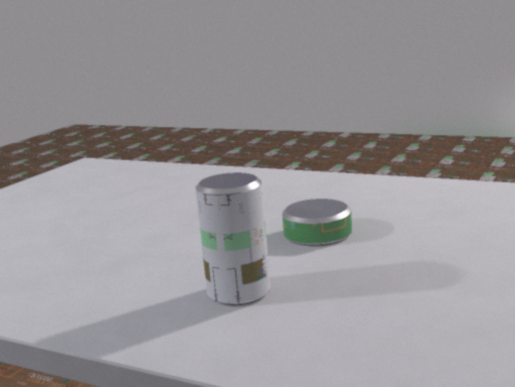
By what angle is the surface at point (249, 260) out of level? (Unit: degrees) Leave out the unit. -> 90
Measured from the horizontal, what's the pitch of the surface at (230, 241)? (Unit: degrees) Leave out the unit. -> 90
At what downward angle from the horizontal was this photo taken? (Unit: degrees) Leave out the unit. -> 17
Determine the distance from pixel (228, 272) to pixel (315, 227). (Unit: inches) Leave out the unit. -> 7
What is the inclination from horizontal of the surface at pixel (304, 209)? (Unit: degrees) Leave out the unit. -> 0
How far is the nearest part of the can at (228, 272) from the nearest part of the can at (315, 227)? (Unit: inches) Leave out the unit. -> 4
